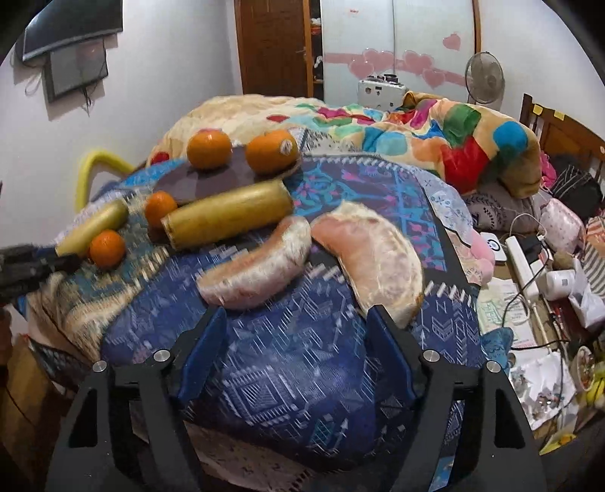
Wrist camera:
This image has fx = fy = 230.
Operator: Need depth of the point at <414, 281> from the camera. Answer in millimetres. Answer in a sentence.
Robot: From the lens, the point at <414, 281> is about 123 millimetres away.
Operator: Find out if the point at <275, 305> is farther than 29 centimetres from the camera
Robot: No.
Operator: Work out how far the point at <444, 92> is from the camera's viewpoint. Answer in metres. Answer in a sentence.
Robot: The distance between the lens and the point at <444, 92> is 1.353 metres.
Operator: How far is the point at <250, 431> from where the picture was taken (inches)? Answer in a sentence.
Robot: The point at <250, 431> lies at roughly 3.4 inches from the camera.
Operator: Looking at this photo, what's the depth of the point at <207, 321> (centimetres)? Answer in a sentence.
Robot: The z-distance from the camera to the point at <207, 321> is 9.5 centimetres.
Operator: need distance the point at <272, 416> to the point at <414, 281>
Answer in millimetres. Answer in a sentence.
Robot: The segment joining the point at <272, 416> and the point at <414, 281> has a length of 105 millimetres.
